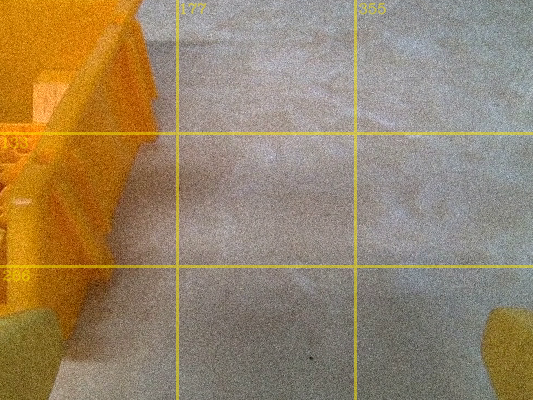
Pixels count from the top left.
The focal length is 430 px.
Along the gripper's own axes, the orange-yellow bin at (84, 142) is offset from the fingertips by 7 cm to the left, 1 cm up and 9 cm forward.
